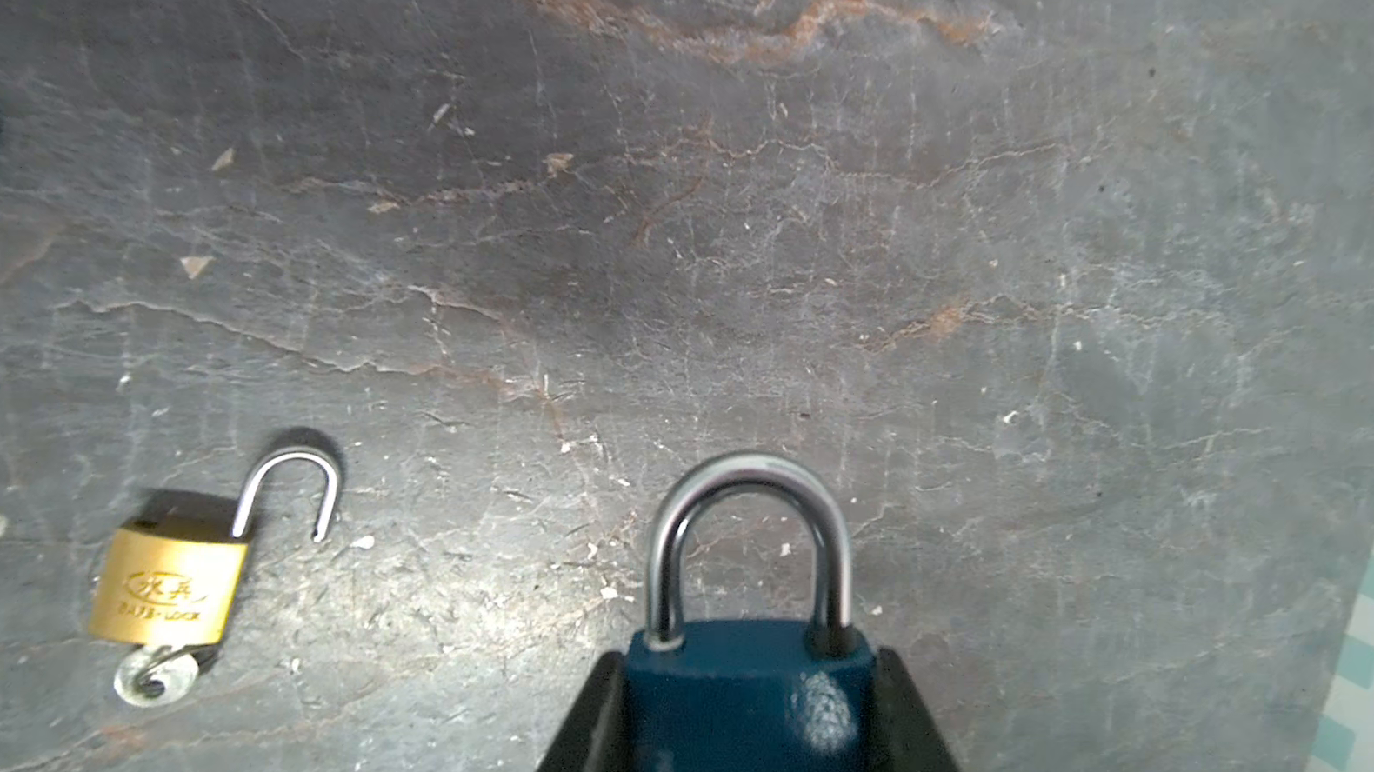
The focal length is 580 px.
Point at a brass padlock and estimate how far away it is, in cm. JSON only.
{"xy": [168, 582], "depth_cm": 13.6}
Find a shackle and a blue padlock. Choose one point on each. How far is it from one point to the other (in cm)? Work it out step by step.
Shackle: at (713, 473), depth ~ 8.8 cm
Blue padlock: at (748, 694), depth ~ 7.9 cm
Offset in the image plane ~ 2.7 cm
Depth offset = 8.8 - 7.9 = 0.9 cm
Straight-line distance = sqrt(offset in the image plane**2 + depth offset**2) = sqrt(2.7**2 + 0.9**2) = 2.8 cm
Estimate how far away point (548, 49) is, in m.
0.163
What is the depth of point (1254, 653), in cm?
35.9
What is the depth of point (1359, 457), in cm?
38.1
